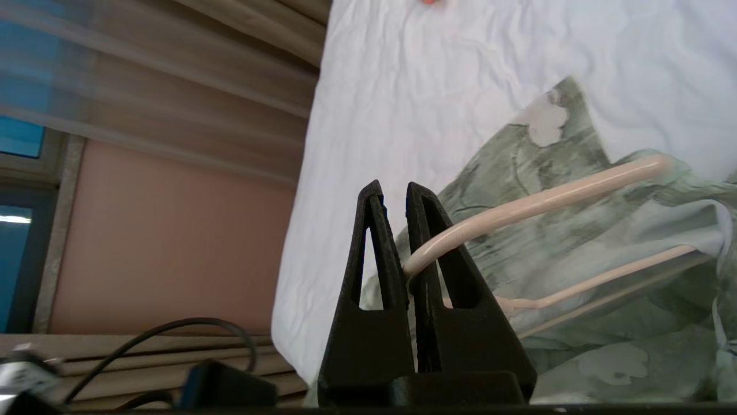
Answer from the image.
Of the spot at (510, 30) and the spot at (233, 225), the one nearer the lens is the spot at (510, 30).
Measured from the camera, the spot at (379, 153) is 711 mm away.
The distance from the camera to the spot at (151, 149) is 1240 mm.
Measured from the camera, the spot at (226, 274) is 1423 mm away.
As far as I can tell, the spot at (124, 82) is 1169 mm from the camera.
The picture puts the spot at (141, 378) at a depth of 1187 mm.
